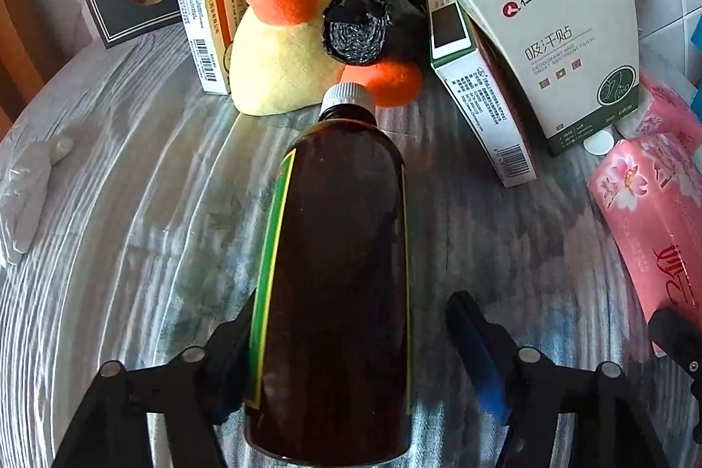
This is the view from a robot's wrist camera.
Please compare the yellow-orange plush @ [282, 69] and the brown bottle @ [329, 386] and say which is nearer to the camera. brown bottle
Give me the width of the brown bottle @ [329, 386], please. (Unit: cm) 4.4
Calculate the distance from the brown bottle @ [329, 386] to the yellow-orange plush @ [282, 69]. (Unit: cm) 13.7
